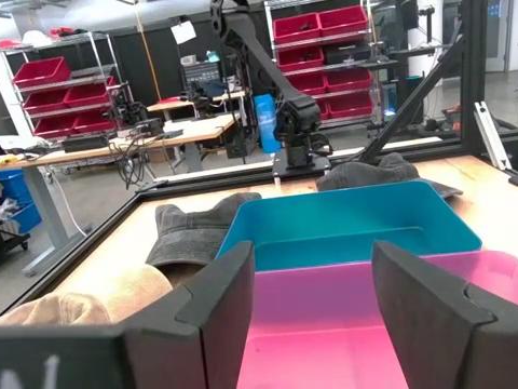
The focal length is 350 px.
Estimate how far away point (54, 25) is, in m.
4.091
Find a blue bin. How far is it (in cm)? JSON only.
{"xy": [351, 228], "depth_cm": 50.2}
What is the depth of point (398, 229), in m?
0.493
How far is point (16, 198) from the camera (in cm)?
305.6
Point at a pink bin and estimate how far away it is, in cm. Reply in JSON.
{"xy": [507, 283], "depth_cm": 27.9}
